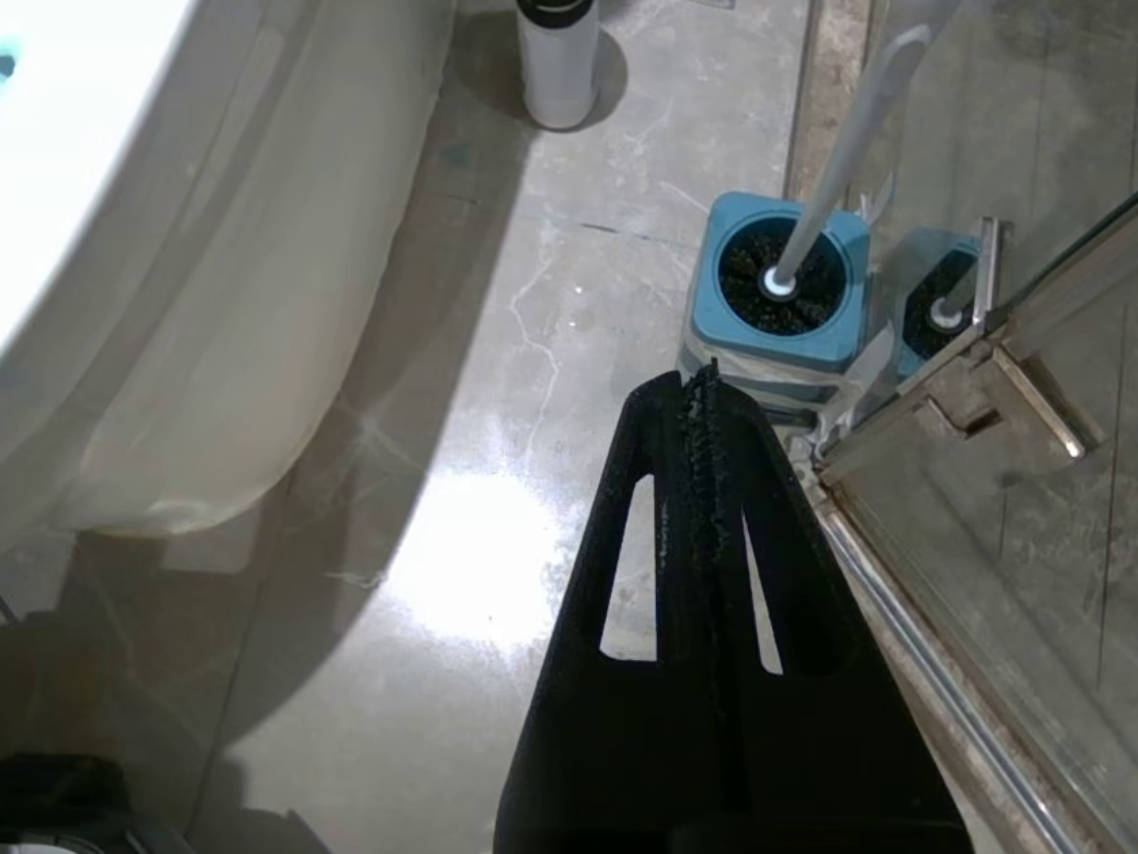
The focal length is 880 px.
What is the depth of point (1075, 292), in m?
0.300
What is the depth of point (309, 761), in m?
0.616
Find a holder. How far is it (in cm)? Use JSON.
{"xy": [781, 283], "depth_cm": 53.2}
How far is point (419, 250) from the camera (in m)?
0.710
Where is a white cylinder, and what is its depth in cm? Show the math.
Position in the image: (558, 38)
Edge pixels: (519, 44), (599, 44)
Size in pixels = 599 - 519 = 80 px
Real size ≈ 6.0 cm
Depth = focal length · real size / size in pixels = 880 · 6.0 / 80 = 66.0 cm
